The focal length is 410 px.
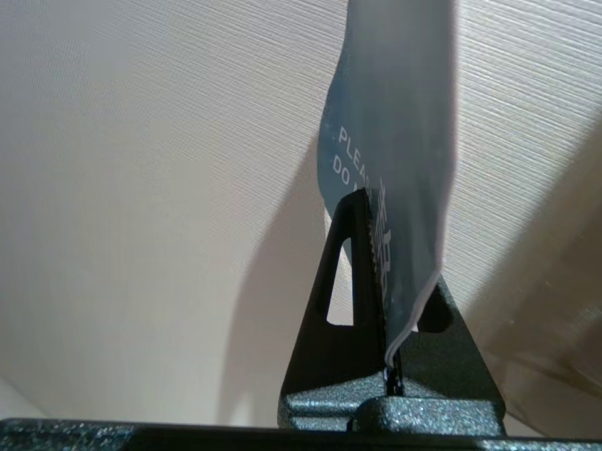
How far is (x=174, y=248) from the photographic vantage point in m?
0.219

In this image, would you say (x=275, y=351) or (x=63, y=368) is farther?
(x=63, y=368)

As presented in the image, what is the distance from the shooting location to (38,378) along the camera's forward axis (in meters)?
0.611

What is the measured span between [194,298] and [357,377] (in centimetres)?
16.1

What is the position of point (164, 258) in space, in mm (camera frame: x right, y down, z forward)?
(-73, 18, 223)

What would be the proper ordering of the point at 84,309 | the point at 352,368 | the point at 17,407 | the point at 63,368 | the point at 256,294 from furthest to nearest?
the point at 17,407, the point at 63,368, the point at 84,309, the point at 256,294, the point at 352,368

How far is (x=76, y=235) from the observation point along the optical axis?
259mm

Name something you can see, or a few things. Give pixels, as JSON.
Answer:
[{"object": "sign", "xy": [393, 113]}]

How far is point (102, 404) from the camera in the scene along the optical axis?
46.9 cm

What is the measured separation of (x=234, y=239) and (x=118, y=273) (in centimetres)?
9.4

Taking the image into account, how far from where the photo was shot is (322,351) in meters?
0.080

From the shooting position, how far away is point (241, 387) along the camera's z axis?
0.241 m

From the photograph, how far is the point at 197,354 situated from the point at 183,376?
45mm

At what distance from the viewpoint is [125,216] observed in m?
0.231

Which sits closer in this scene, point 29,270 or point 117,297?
point 117,297

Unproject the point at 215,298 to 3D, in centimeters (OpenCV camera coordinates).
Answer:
(-4.4, 3.8, 21.1)

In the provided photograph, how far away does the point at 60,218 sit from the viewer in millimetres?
259

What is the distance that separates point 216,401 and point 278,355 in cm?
10.1
